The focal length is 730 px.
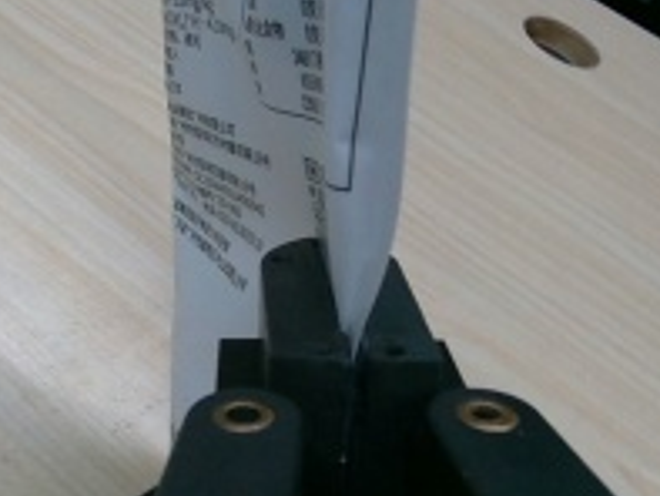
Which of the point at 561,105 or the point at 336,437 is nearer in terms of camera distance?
the point at 336,437

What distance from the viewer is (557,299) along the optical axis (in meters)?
0.291

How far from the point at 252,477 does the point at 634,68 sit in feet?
1.479

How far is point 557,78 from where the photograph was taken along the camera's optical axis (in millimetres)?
409

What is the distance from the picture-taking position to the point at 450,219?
299 millimetres

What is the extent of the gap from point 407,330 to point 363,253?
0.033ft

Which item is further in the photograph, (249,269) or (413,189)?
(413,189)

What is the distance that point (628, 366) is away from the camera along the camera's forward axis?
28.1 cm

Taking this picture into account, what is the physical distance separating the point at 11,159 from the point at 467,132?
0.202 meters

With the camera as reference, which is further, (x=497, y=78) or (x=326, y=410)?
(x=497, y=78)

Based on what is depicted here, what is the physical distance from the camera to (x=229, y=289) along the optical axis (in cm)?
13.9

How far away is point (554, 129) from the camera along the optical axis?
0.374 meters

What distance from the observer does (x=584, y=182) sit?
0.352m

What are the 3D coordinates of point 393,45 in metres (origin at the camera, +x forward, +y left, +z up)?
(0.078, -0.006, 0.021)

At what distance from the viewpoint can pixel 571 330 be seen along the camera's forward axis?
0.283m

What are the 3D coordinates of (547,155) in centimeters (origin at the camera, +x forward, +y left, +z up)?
(35.5, -10.1, 4.3)

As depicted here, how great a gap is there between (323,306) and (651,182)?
328 mm
